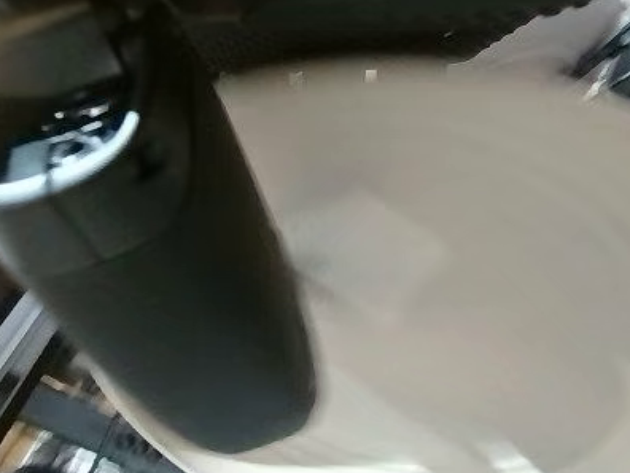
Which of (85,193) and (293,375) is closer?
(85,193)

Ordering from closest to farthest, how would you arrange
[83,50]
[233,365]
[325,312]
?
[83,50], [233,365], [325,312]

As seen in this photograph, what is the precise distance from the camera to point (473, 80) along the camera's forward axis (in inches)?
4.13

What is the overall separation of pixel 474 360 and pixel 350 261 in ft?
0.21

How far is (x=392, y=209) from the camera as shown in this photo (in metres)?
0.14

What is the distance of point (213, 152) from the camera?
0.237 feet

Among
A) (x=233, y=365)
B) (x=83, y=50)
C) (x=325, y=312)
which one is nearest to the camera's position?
(x=83, y=50)

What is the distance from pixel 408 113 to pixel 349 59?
0.03 meters

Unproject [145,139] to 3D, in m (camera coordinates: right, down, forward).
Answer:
(-0.022, -0.013, 0.062)

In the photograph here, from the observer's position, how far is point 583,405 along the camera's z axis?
14.1 centimetres

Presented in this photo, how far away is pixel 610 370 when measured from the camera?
6.19 inches

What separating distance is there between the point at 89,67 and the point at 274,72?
0.05 metres

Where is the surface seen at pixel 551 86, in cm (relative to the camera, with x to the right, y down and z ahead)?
(4.8, -3.1, 10.5)

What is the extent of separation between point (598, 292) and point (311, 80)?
0.336 feet

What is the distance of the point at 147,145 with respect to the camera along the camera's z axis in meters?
0.06

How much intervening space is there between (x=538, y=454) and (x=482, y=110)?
0.332 ft

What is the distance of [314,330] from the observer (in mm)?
124

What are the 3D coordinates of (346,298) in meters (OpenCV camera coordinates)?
(0.008, 0.017, 0.129)

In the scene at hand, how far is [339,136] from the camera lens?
11.8 cm

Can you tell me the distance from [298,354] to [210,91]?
0.06m

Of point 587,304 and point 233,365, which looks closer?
point 233,365

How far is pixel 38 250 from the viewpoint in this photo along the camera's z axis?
69mm

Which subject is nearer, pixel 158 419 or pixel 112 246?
pixel 112 246
